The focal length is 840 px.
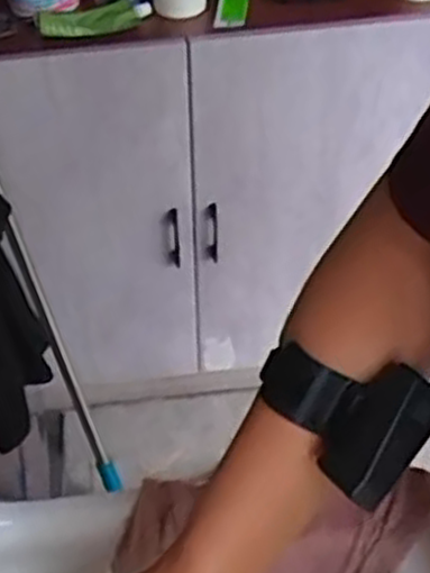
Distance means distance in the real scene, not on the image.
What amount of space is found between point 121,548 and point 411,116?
931mm

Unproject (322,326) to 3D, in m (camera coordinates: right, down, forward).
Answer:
(0.058, 0.021, 0.462)

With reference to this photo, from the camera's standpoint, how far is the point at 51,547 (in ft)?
1.975

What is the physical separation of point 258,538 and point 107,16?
94.6cm

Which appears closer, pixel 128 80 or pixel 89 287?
pixel 128 80

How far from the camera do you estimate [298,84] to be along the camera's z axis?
4.119 ft

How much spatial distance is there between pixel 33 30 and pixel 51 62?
0.054 metres

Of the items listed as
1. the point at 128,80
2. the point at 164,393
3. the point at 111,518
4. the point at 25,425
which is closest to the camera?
the point at 111,518

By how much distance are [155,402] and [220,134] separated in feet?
2.032

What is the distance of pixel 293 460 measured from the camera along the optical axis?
0.461m

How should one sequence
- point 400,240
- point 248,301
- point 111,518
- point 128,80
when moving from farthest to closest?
1. point 248,301
2. point 128,80
3. point 111,518
4. point 400,240

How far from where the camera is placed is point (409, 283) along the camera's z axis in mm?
454

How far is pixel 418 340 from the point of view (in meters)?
0.462

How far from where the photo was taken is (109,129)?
1245mm

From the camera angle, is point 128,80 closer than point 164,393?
Yes

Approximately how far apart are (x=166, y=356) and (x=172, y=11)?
63.2 cm

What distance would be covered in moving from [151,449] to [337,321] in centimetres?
122.6

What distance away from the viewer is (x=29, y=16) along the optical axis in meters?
1.213

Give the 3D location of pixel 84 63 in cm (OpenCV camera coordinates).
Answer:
(-18.5, -31.8, 117.9)

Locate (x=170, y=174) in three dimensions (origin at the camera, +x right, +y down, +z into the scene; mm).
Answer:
(-70, -175, 1310)

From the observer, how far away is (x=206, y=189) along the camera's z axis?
1.343 m

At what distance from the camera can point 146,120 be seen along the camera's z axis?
125.0cm
